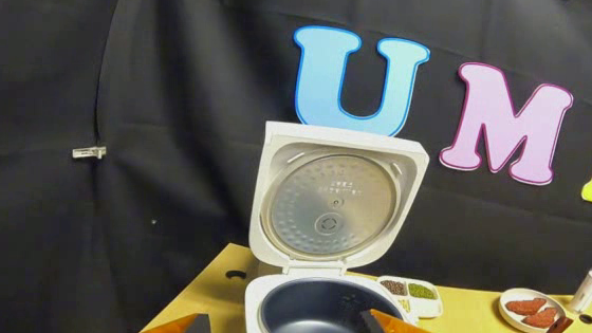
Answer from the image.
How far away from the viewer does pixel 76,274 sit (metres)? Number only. 0.774
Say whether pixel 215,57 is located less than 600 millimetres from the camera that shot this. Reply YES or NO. NO
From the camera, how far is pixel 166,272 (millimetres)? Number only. 938
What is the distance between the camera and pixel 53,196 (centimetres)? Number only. 67.9
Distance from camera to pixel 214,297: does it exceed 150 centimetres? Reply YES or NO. NO
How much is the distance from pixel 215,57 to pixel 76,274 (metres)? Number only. 0.785
